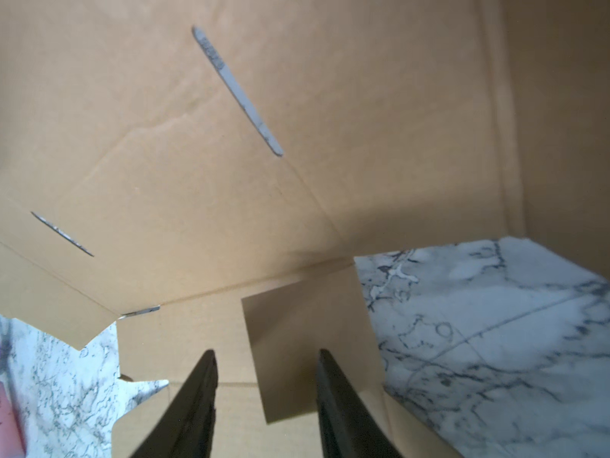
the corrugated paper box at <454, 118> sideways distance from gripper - right 2 in
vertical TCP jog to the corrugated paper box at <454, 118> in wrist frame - up 3 in
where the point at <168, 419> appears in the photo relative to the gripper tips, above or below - below
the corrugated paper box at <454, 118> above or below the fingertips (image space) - above
